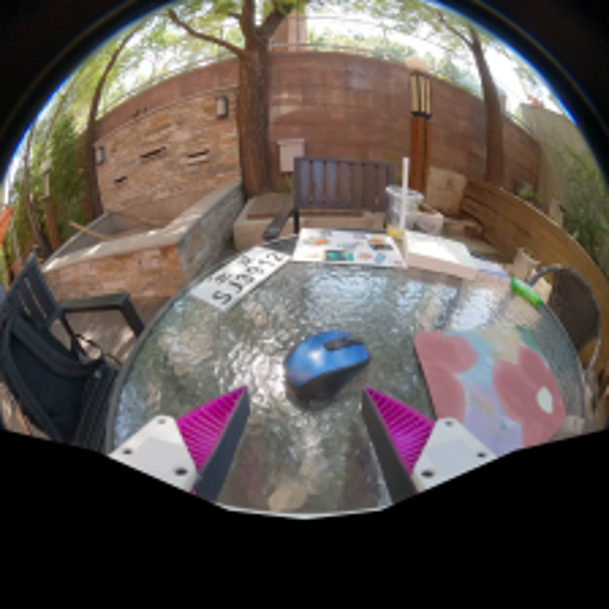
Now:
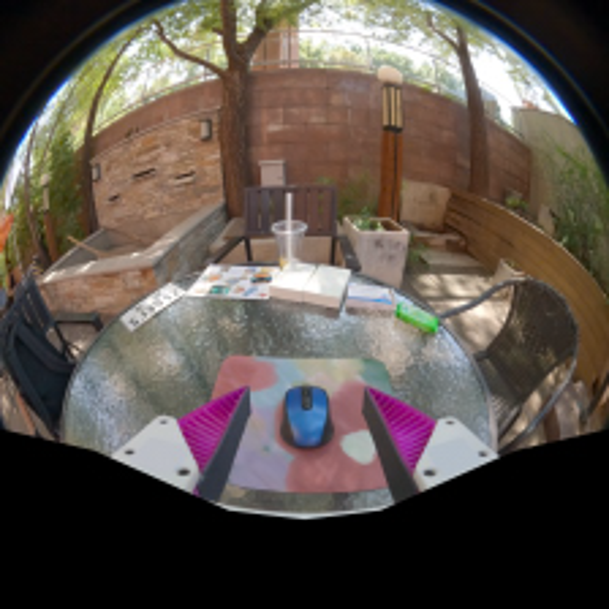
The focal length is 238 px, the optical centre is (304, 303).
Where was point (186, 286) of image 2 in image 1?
[286, 251]
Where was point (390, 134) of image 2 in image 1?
[420, 120]
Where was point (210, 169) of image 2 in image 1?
[226, 148]
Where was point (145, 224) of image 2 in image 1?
[154, 205]
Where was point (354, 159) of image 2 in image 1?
[375, 142]
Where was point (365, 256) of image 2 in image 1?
hidden
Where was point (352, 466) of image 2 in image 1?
[546, 416]
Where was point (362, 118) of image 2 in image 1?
[383, 103]
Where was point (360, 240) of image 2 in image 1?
hidden
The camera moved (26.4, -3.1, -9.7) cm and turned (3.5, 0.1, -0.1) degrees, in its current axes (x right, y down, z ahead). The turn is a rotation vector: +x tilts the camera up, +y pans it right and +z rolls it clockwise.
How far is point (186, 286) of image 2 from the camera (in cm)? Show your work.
Same point in image 1: (286, 251)
Lens distortion: too large to triangulate
Estimated depth ≈ 55.3 cm
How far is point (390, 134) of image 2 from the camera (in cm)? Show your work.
Same point in image 1: (420, 120)
Lens distortion: too large to triangulate
Estimated depth ≈ 160.1 cm
